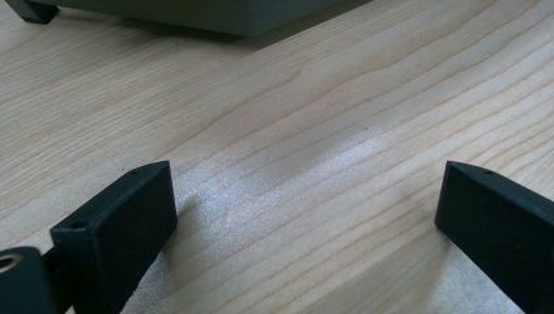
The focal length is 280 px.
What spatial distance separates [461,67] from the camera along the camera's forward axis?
5.65 inches

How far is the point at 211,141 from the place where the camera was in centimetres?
13.1

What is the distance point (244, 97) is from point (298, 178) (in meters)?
0.050

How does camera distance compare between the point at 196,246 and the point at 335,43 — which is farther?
the point at 335,43

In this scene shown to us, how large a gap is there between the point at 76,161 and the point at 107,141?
0.051ft

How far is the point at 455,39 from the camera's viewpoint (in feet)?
0.498

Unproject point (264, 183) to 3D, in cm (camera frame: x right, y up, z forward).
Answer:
(-0.5, -1.1, 12.1)

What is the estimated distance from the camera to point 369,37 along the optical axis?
0.155 m

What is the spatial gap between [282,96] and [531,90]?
0.392ft

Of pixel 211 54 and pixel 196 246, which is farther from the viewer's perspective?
pixel 211 54

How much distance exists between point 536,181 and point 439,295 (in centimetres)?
6.5

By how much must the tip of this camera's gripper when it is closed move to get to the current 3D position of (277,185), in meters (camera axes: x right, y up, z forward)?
(-0.009, -0.004, 0.006)

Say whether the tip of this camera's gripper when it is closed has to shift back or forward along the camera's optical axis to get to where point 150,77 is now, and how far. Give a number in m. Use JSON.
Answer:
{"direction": "forward", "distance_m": 0.035}

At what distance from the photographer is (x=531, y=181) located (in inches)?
4.58

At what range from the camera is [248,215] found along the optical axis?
0.377ft

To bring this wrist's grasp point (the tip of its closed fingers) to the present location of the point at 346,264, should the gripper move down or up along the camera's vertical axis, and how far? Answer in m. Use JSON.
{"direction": "down", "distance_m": 0.032}

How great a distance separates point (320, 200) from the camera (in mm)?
116

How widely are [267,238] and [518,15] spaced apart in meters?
0.185

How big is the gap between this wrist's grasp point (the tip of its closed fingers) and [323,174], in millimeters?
13

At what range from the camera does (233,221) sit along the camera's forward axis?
0.375 feet

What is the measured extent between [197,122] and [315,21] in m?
0.090

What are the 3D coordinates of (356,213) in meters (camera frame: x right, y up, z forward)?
(0.032, -0.023, 0.114)

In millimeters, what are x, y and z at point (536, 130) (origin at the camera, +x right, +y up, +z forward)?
(116, 12, 126)

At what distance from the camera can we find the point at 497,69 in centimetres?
14.2
